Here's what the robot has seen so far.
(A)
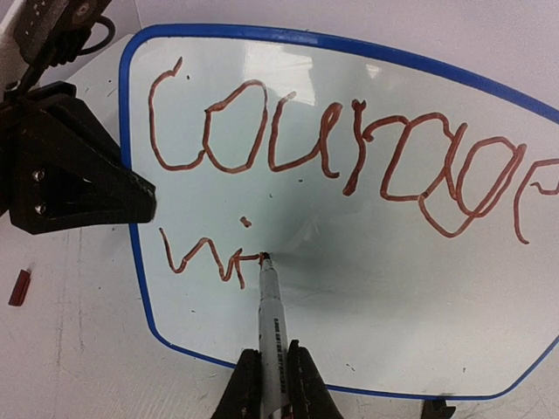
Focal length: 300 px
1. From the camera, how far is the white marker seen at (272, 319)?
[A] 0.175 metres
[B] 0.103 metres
B
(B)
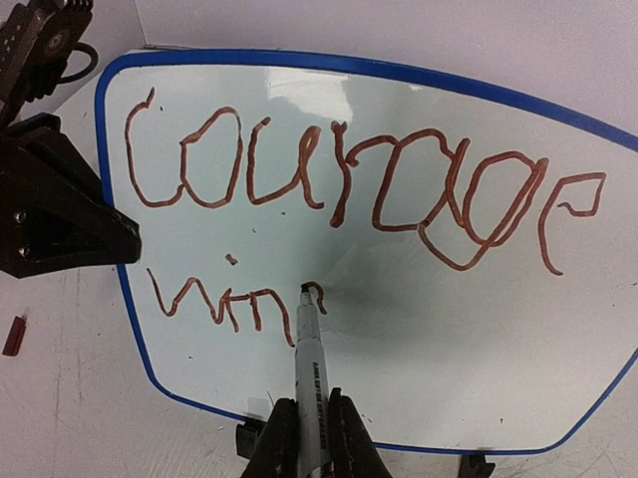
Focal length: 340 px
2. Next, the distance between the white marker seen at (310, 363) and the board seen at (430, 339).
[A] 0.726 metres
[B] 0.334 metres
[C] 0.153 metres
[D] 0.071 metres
D
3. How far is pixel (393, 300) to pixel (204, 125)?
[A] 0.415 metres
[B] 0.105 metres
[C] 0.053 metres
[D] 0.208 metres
B
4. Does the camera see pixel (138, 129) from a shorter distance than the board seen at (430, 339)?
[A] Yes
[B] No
A
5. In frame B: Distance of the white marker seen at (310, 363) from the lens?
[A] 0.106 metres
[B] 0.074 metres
A
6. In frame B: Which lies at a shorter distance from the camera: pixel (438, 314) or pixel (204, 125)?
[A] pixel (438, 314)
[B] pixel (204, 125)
B
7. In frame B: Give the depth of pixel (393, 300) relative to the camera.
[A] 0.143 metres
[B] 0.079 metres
A
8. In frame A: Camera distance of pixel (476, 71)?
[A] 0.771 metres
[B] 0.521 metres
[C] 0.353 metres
C
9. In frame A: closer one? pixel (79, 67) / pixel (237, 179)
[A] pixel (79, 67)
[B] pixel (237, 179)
B
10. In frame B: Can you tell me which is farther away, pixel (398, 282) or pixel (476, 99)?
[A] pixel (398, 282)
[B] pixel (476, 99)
A
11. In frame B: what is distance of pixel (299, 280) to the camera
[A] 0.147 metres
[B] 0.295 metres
A
